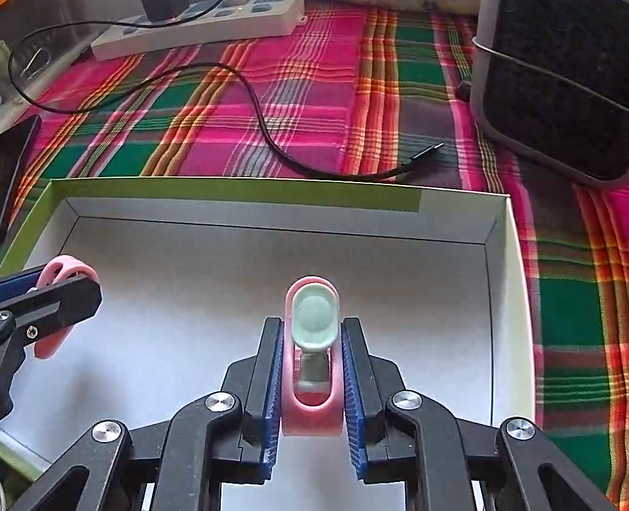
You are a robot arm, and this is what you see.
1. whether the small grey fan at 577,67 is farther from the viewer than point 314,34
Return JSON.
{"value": false}
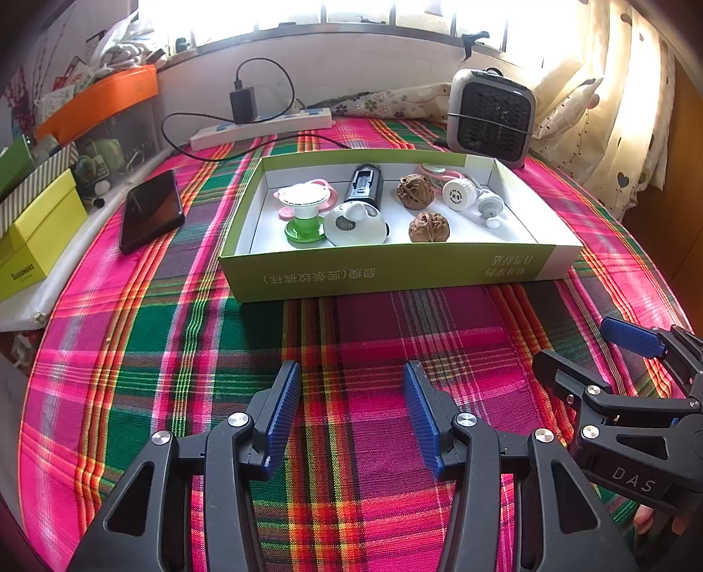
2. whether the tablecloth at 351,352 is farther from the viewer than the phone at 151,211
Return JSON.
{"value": false}
